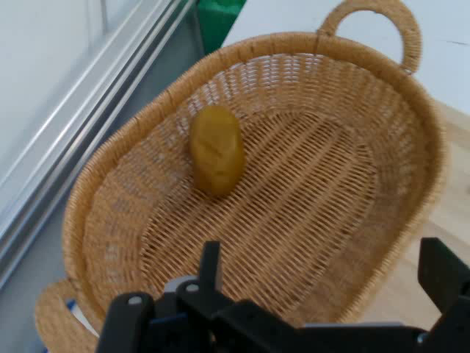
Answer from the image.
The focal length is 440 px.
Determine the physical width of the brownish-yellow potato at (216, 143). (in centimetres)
About 4.9 cm.
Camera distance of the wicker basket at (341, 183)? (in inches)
17.3 in, roughly.
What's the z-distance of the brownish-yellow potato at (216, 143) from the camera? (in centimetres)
I'd say 41.3 cm.
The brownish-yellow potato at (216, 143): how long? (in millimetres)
I make the brownish-yellow potato at (216, 143) about 89 mm.
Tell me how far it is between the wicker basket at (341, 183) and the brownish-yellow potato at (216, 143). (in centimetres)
Somewhere around 13.2 cm.
